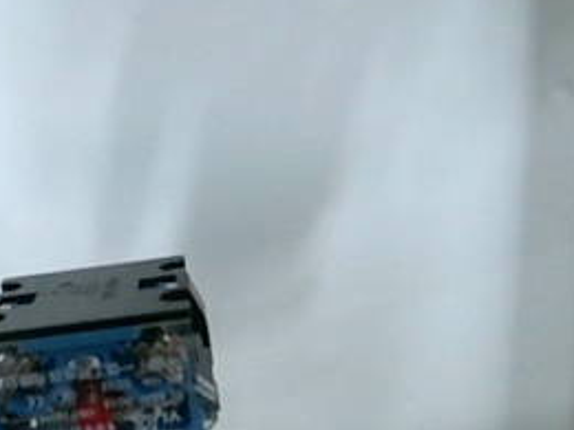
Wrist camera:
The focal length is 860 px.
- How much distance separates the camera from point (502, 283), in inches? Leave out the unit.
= 9.5
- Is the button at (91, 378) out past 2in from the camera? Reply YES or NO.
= YES
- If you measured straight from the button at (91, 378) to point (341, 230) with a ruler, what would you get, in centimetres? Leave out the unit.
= 11.4
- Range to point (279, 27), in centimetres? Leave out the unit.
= 20.6
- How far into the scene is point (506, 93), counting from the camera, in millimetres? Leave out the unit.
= 224
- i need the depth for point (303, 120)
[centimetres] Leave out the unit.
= 21.6
